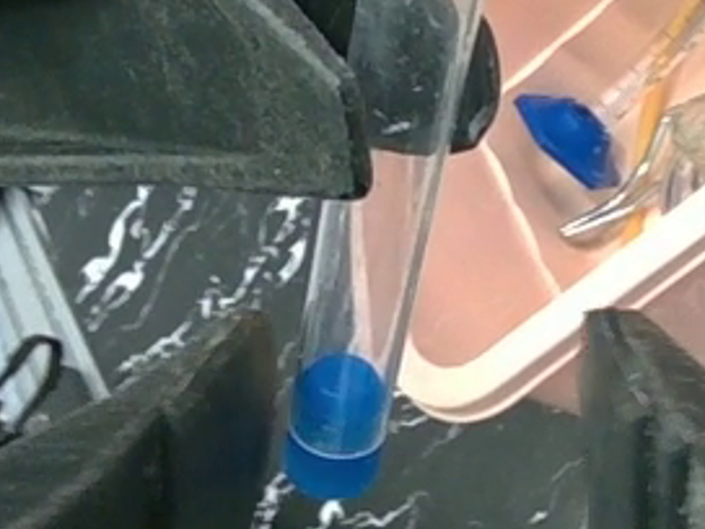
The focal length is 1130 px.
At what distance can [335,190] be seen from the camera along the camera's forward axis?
0.116 m

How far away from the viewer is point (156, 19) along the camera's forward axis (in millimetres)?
125

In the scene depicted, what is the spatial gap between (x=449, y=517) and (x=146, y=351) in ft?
0.873

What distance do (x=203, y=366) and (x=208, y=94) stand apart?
0.029 m

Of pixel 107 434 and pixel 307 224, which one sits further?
pixel 307 224

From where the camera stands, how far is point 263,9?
11.4 centimetres

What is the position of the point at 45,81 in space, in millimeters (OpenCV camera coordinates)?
(-38, -23, 144)

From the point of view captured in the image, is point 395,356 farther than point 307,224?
No

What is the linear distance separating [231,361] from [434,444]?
0.381 meters

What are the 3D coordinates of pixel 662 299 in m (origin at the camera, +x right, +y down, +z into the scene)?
(0.083, 0.009, 0.295)

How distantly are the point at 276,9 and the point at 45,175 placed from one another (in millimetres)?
44

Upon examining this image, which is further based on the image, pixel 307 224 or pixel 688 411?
pixel 307 224

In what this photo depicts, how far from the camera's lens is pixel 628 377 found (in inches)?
4.61

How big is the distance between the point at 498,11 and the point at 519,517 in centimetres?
20.3

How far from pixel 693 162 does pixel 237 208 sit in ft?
1.170

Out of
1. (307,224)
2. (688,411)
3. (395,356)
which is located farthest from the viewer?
(307,224)

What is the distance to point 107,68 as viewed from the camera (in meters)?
0.134

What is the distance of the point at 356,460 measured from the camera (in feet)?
0.476

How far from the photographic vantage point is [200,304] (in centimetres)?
66.7

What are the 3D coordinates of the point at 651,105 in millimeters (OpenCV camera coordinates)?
(128, -68, 468)

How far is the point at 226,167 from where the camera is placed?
0.125m

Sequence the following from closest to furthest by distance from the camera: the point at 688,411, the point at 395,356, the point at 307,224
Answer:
1. the point at 688,411
2. the point at 395,356
3. the point at 307,224

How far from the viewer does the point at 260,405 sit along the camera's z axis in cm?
15.1
